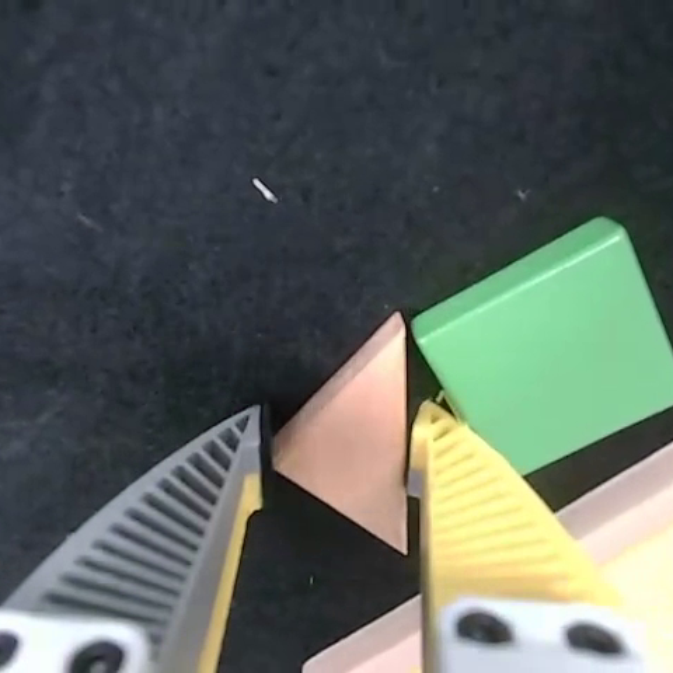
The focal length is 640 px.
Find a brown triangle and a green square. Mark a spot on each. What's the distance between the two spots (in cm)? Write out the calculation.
Brown triangle: pixel (349, 463), depth ≈ 11.6 cm
Green square: pixel (544, 351), depth ≈ 10.6 cm
Difference in the image plane ≈ 3.8 cm
Depth difference = 11.6 - 10.6 = 1.0 cm
Total distance = sqrt(difference in the image plane^2 + depth difference^2) = sqrt(3.8^2 + 1.0^2) = 3.9 cm
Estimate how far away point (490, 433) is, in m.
0.11
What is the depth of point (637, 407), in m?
0.11
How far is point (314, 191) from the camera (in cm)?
10.1
